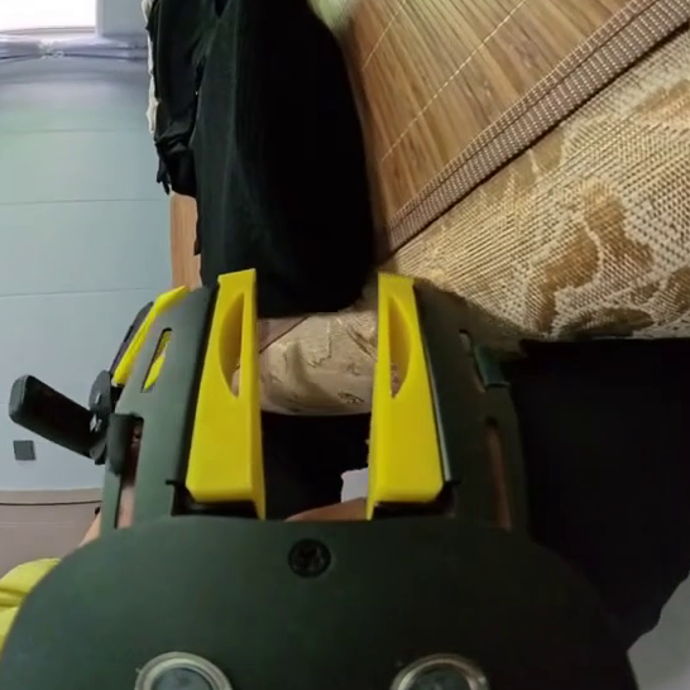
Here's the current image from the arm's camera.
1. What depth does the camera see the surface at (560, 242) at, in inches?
The depth is 4.5 in.
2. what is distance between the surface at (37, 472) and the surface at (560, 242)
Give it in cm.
The distance is about 223.5 cm.
